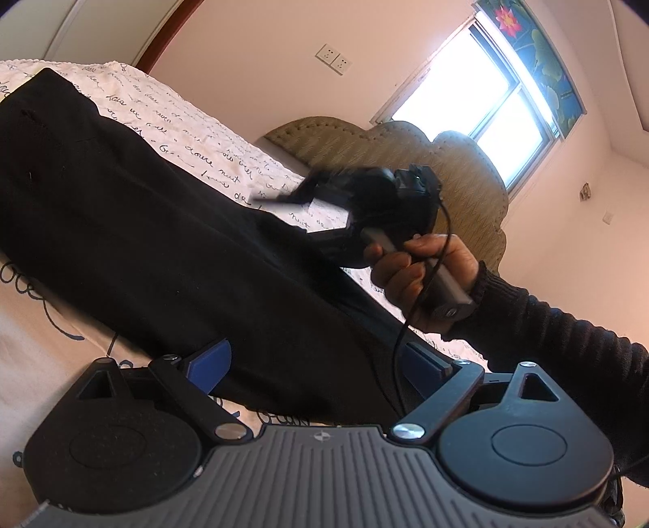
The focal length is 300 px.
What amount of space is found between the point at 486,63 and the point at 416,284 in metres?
1.965

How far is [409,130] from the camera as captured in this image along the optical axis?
1420mm

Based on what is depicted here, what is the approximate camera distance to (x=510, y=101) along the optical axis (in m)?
1.462

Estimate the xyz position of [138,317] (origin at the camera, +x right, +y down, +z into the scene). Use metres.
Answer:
(-0.082, 0.019, 0.117)

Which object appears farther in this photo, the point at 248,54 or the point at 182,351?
the point at 248,54

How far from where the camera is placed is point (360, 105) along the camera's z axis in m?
1.356

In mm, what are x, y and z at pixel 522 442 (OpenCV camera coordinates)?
(45, 38, 48)

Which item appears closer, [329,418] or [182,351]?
[182,351]

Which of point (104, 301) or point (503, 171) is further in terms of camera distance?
point (503, 171)

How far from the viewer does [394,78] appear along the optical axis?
51.41 inches

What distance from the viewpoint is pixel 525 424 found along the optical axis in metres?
0.054

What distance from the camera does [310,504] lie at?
0.041 meters

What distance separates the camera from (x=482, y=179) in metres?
1.634

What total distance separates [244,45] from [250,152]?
1004 millimetres

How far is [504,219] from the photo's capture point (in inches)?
73.06

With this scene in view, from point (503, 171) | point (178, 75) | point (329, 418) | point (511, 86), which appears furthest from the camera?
point (503, 171)

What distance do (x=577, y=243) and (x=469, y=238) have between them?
1134 millimetres

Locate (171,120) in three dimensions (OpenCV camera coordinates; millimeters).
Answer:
(-225, -235, 373)

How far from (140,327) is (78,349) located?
1.33 inches

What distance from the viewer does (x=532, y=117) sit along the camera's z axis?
1536 millimetres

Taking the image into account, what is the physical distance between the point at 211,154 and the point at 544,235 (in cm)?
260.4

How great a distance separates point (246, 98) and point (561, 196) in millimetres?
2458

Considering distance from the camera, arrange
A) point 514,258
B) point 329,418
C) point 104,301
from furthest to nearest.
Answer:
point 514,258 > point 329,418 > point 104,301
